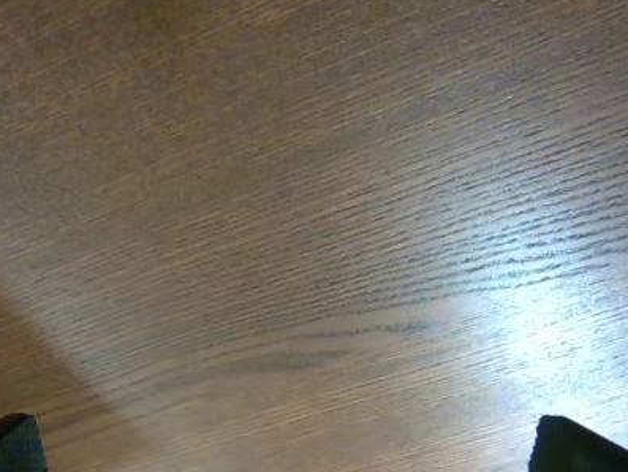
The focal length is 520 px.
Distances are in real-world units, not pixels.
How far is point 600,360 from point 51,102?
0.815 feet

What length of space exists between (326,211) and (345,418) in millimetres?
107

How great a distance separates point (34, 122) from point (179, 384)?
0.124 meters

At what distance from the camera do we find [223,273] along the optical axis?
203mm

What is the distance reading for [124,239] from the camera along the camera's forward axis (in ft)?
0.634

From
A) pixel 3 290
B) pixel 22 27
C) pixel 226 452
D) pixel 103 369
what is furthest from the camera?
pixel 226 452

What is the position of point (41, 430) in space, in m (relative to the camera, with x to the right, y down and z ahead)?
(-0.130, 0.092, 0.233)

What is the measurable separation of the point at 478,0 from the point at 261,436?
0.662ft

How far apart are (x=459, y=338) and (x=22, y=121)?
191 millimetres

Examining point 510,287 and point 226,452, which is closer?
point 510,287

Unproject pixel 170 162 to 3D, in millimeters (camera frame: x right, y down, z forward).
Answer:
(-52, -26, 182)

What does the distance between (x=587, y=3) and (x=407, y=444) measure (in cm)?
19.8

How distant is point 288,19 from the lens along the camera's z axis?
16.5 centimetres

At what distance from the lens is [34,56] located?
0.535 feet

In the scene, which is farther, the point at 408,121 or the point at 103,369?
the point at 103,369

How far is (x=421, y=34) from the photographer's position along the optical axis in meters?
0.170

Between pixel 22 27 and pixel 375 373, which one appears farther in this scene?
pixel 375 373

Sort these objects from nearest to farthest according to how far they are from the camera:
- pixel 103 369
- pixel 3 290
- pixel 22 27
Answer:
pixel 22 27 → pixel 3 290 → pixel 103 369

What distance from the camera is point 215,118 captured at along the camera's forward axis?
176 mm

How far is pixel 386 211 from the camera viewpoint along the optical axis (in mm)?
197

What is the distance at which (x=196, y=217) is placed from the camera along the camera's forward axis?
0.192 metres

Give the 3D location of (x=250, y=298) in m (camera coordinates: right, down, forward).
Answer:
(-0.026, 0.026, 0.209)

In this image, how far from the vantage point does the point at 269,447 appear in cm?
24.6
